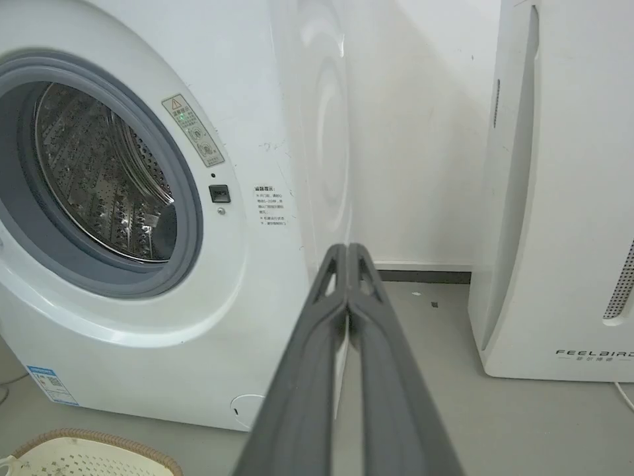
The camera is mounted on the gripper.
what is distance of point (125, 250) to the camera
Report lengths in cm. Somewhere near 61.7 cm.
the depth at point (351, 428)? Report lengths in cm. Somewhere near 60.1 cm.
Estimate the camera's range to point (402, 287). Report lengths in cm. 96.6 cm, roughly.
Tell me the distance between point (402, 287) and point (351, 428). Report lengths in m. Roughly 0.460 m.
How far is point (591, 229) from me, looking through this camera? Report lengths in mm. That's 441 mm.
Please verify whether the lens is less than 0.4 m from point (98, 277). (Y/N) N.
